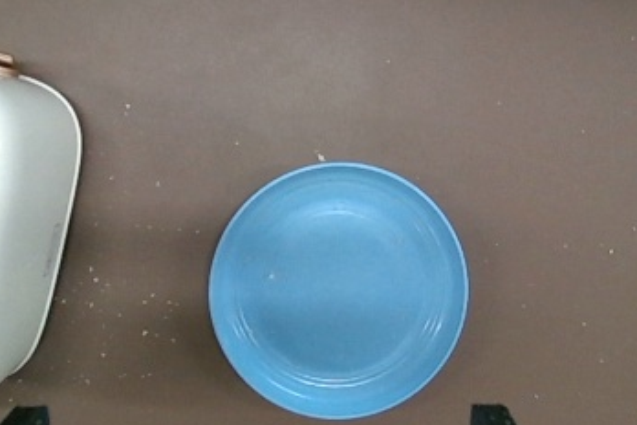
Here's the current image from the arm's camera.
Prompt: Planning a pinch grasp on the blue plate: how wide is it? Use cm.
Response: 19.5cm

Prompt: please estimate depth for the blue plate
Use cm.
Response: 56.1cm

